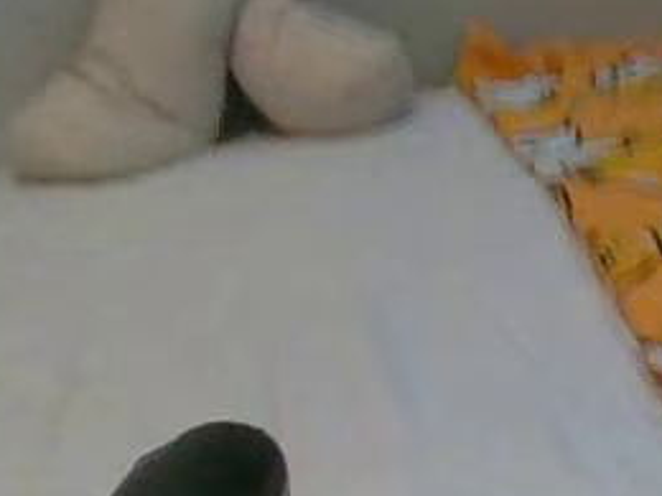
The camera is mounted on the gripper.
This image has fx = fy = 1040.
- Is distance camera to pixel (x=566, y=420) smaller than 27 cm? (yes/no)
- No
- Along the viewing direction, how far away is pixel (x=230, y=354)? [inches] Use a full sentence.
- Pixel (x=230, y=354) lies at roughly 27.3 in from the camera.
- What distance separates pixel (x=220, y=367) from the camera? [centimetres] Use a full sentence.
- The camera is separated from pixel (x=220, y=367) by 67.9 cm.
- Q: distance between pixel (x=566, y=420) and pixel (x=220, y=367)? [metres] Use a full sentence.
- The distance separating pixel (x=566, y=420) and pixel (x=220, y=367) is roughly 0.242 m.
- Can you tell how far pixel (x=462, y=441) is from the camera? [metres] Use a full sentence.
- From where the picture was taken, pixel (x=462, y=441) is about 0.537 m away.
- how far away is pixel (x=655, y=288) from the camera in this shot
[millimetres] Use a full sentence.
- Pixel (x=655, y=288) is at a depth of 646 mm.
